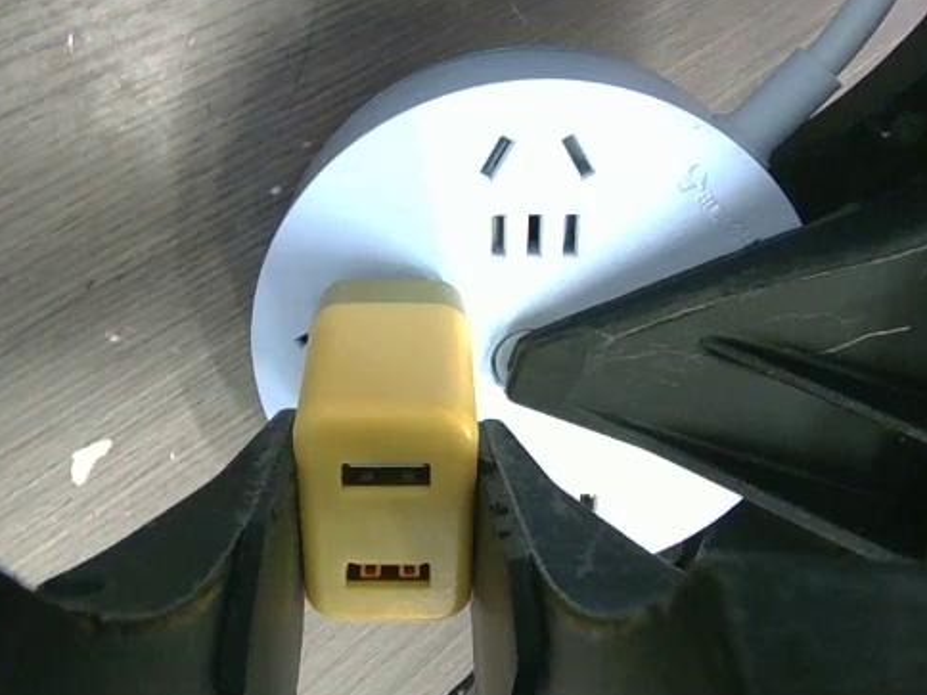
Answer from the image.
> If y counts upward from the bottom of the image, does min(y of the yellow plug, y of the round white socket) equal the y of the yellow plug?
yes
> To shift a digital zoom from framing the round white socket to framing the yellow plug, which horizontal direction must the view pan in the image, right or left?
left
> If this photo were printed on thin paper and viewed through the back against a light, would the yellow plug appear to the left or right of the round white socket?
right
